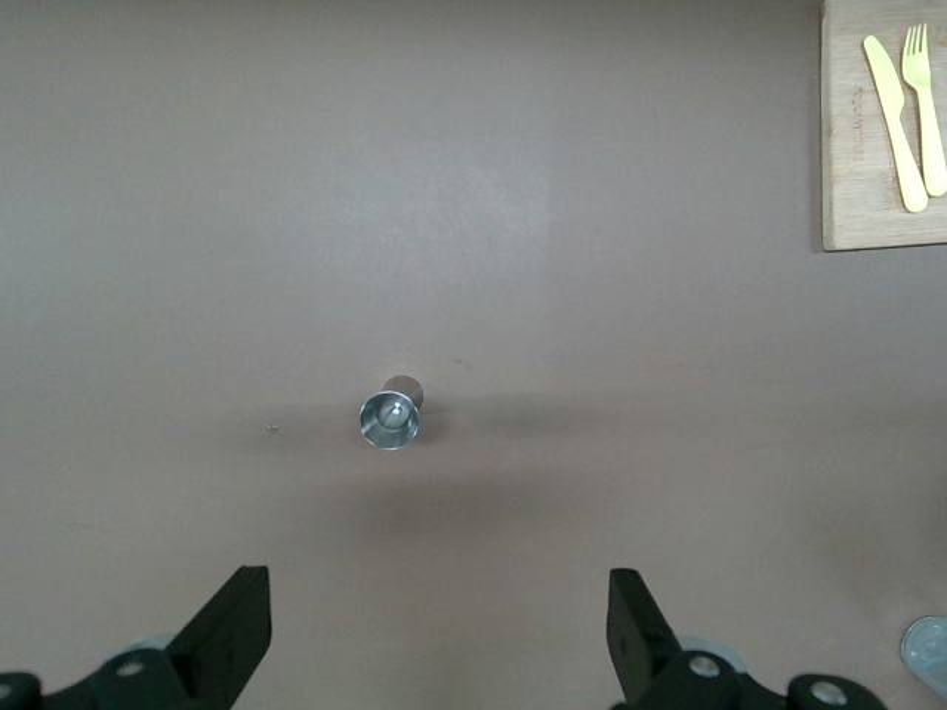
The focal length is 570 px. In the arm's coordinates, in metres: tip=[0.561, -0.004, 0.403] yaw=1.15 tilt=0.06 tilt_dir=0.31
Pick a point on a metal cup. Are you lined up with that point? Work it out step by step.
Metal cup: at (389, 414)
Spot straight below the gripper: (451, 368)
Offset right in the image ≈ -0.050 m
Offset up in the image ≈ -0.021 m
Image right, in the arm's axes = (cos(yaw), sin(yaw)) = (cos(1.15), sin(1.15)) = (0.408, 0.913)
Image up, in the arm's axes = (-sin(yaw), cos(yaw)) = (-0.913, 0.408)
Move = offset right × image right + offset up × image up = -0.050 × (0.408, 0.913) + (-0.021) × (-0.913, 0.408) = (-0.001, -0.054) m
Goal = tip + move = (0.561, -0.004) + (-0.001, -0.054) = (0.560, -0.058) m
Length of the move = √((-0.001)² + (-0.054)²) = 0.054 m
Lined up (within 0.02 m)? 0.054 ≥ 0.02, so no
